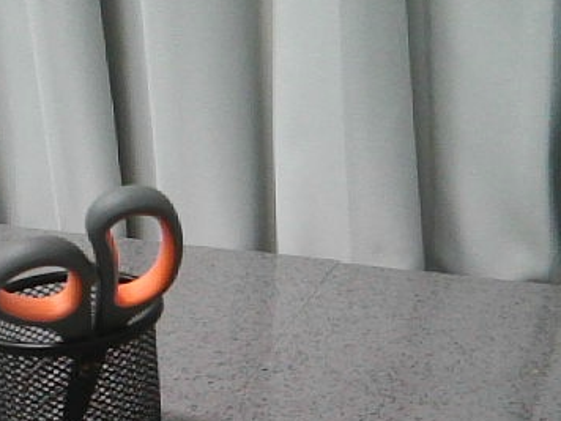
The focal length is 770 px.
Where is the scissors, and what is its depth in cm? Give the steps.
Location: (65, 312)
Edge pixels: (3, 318), (180, 225)
Size in pixels = √((180 − 3)² + (318 − 225)²) = 200 px
Actual size ≈ 7.6 cm
Distance from the camera = focal length × actual size ÷ size in pixels = 770 × 7.6 ÷ 200 = 29.3 cm
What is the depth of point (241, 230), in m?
0.728
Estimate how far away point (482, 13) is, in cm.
59.1
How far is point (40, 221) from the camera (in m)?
0.827
